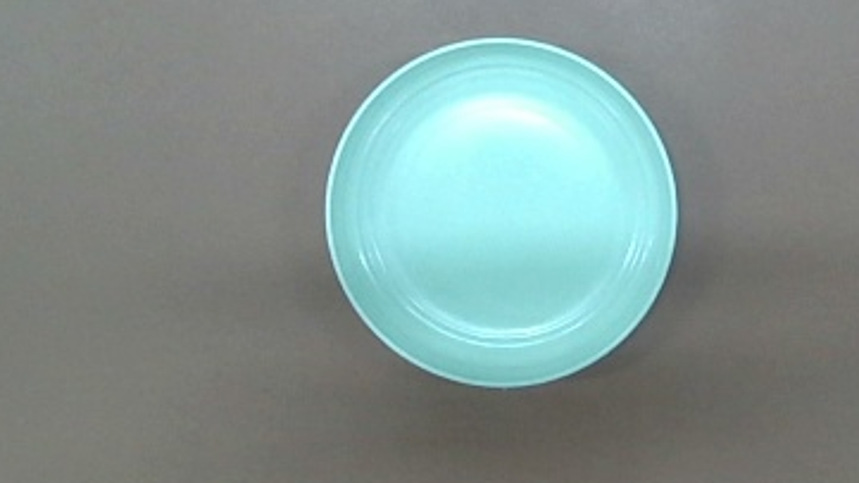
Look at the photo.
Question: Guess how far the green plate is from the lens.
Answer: 21 inches

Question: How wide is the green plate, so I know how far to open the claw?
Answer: 8 inches

